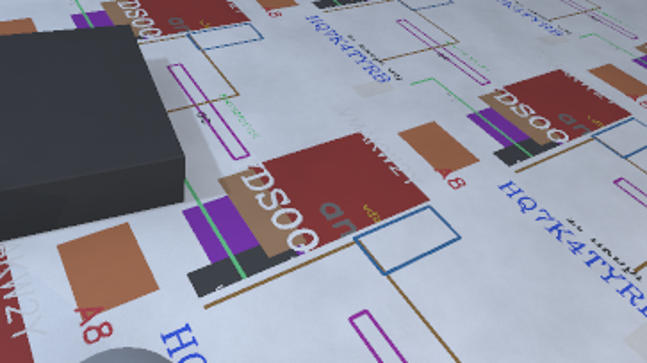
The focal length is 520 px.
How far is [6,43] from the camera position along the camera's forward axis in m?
0.295

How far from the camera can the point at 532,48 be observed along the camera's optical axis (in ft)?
1.636

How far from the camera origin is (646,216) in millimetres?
358

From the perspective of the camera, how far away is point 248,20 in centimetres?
44.1

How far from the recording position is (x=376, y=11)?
1.631 feet

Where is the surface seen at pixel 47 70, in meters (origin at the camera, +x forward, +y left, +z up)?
(0.285, 0.162, 0.065)

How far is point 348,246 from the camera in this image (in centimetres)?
28.9

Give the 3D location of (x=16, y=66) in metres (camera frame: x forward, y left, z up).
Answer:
(0.282, 0.179, 0.067)

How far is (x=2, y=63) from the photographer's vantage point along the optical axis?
28.2 cm

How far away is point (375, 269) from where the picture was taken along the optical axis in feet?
0.925

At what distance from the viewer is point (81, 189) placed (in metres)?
0.243
